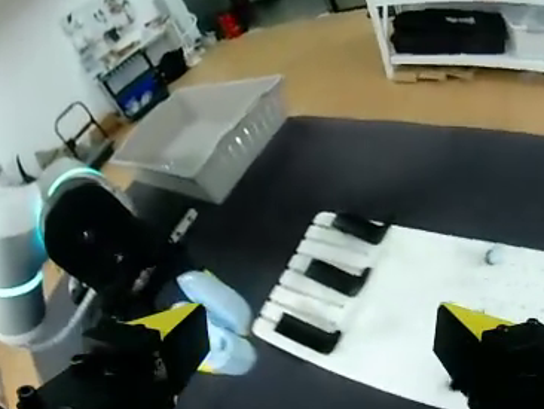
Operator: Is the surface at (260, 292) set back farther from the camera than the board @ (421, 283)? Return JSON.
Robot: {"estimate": true}
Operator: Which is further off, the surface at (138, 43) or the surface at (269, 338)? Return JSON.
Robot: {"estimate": "surface at (138, 43)"}
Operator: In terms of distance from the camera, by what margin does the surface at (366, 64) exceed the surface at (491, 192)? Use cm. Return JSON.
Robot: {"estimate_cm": 180.0}
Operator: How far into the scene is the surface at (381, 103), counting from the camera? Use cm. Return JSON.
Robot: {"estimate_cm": 170.8}
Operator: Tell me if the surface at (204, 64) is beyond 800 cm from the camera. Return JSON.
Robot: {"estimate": false}
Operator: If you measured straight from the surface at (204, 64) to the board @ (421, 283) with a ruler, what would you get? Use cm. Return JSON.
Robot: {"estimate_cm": 412.3}
